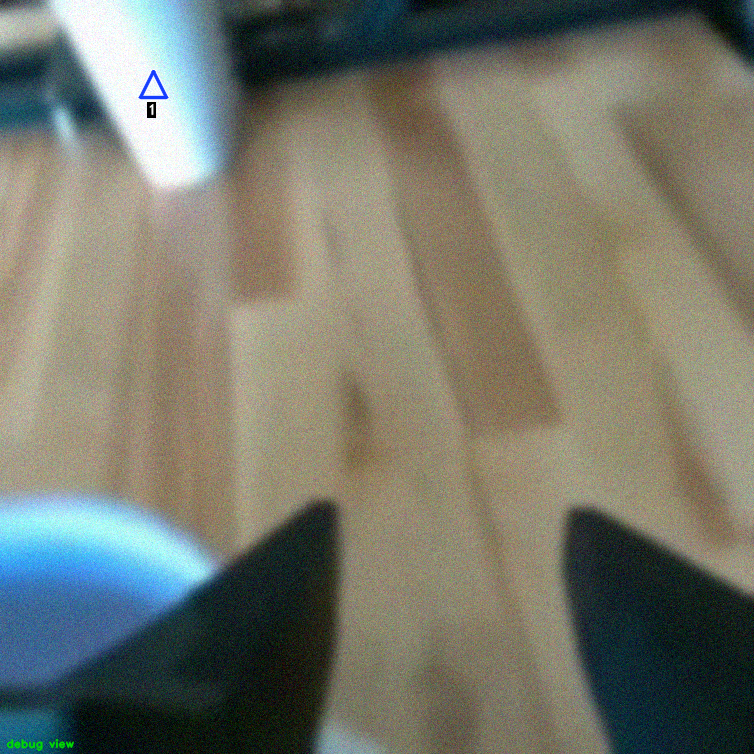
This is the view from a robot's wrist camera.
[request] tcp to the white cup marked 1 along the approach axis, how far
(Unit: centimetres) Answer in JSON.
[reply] {"answer_cm": 32.2}
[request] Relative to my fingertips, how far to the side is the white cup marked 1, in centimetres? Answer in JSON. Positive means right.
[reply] {"right_cm": -13.8}
